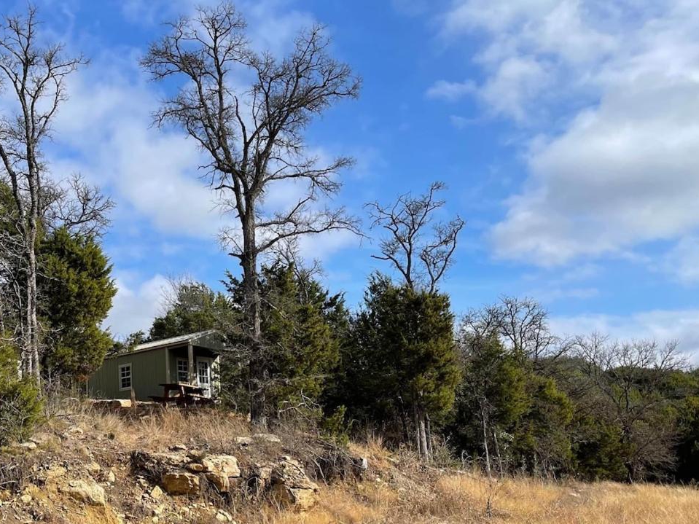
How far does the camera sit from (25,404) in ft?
35.4

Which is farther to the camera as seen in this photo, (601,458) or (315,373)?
(601,458)

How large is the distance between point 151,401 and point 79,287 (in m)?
6.02

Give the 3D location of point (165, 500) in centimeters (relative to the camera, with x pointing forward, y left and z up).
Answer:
(1120, 326, -422)

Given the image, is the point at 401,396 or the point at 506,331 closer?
the point at 401,396

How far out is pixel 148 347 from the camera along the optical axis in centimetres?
2676

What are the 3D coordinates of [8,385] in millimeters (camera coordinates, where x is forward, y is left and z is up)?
(10847, 5864, -2130)

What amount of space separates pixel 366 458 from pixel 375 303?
10.8 metres

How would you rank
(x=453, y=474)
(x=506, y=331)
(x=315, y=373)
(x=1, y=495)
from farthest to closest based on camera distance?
(x=506, y=331) > (x=315, y=373) > (x=453, y=474) > (x=1, y=495)

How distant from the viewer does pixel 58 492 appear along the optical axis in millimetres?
10060

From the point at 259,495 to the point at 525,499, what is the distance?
6337 millimetres

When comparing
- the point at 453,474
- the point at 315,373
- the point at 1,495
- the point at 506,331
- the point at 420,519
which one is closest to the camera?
the point at 1,495

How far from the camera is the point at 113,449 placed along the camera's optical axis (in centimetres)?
1181

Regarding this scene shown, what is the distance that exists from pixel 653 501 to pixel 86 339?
16.9 metres

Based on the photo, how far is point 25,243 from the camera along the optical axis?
1727cm

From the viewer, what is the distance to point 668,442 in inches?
1384

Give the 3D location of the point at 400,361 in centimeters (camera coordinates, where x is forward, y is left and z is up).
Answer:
(2254, -181, -354)

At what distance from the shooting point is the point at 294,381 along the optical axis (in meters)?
18.4

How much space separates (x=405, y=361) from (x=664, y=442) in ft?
68.6

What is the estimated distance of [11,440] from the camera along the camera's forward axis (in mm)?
10537

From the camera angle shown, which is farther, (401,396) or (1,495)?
(401,396)

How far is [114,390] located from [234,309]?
852cm

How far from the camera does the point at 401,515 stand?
1224 centimetres
